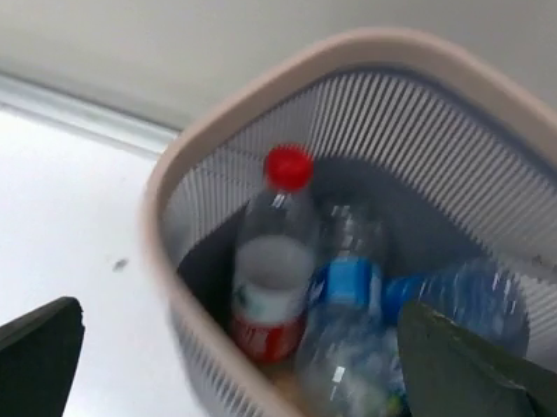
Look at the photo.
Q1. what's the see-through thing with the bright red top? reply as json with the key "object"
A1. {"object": "plastic bottle"}

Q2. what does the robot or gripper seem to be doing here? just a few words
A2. picking up or dropping off bottles

Q3. In three-dimensional space, how far apart are the red label at (266, 337) and the surface at (329, 109)?
A3. 7.6 in

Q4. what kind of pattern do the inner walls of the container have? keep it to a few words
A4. rows of small holes, like mesh

Q5. From where this photo was taken, how far away is the surface at (291, 249)?
A5. 15.7 in, roughly.

